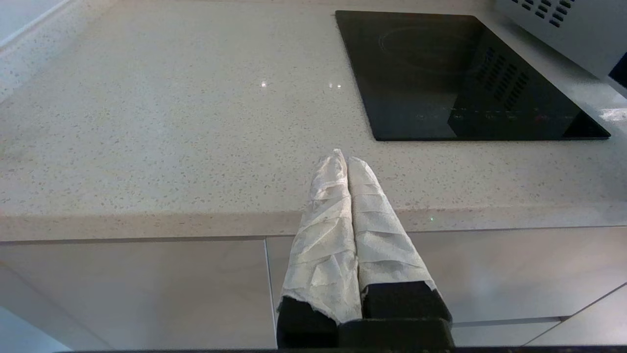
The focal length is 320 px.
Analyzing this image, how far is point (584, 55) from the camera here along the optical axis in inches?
20.27

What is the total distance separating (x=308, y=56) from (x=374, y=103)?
0.170 m

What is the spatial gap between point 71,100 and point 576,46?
778mm

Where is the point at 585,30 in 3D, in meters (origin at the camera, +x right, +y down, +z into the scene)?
(0.438, -0.243, 0.510)

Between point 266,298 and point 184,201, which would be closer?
point 184,201

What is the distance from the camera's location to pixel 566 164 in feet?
1.228

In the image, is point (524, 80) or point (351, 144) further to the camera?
point (524, 80)

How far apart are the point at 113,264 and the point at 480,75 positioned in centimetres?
57.6

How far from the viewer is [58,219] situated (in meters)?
0.298

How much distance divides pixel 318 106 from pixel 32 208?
0.331 meters

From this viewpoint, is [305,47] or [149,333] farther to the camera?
[305,47]

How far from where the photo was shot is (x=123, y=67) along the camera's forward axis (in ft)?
1.579

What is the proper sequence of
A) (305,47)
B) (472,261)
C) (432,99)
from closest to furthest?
(472,261) < (432,99) < (305,47)

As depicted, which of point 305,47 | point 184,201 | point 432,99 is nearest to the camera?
point 184,201

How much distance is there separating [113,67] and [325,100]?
328 mm

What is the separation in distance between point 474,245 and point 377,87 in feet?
0.833

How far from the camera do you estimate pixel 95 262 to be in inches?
13.16

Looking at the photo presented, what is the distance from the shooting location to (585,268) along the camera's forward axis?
1.345 feet

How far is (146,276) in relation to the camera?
356 mm

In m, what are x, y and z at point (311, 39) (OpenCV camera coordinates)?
(-0.005, -0.258, 0.581)

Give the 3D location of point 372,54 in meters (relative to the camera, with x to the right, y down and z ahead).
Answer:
(0.100, -0.218, 0.547)

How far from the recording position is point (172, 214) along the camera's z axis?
0.303 metres

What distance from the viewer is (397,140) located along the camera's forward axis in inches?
15.38
